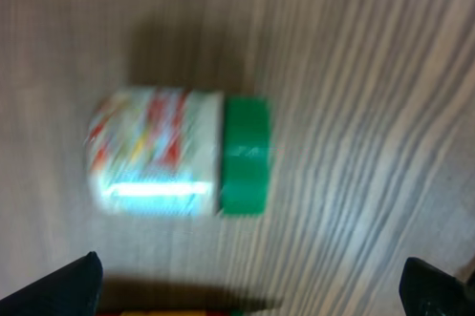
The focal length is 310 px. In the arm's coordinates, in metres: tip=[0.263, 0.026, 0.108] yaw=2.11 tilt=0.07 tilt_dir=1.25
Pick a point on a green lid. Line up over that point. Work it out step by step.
Green lid: pixel (247, 112)
Going straight down, the gripper lands at: (246, 171)
Gap right in the picture ≈ 0.001 m
Gap up in the picture ≈ 0.021 m
Picture right, in the arm's axes = (cos(yaw), sin(yaw)) = (cos(2.11), sin(2.11)) = (-0.513, 0.858)
Picture up, in the arm's axes = (-sin(yaw), cos(yaw)) = (-0.858, -0.513)
Move = gap right × picture right + gap up × picture up = 0.001 × (-0.513, 0.858) + 0.021 × (-0.858, -0.513) = (-0.019, -0.010) m
New position = tip + move = (0.263, 0.026) + (-0.019, -0.010) = (0.244, 0.016) m
Distance to move = √((-0.019)² + (-0.010)²) = 0.021 m
Lined up before the move (within 0.02 m)? 0.021 ≥ 0.02, so no
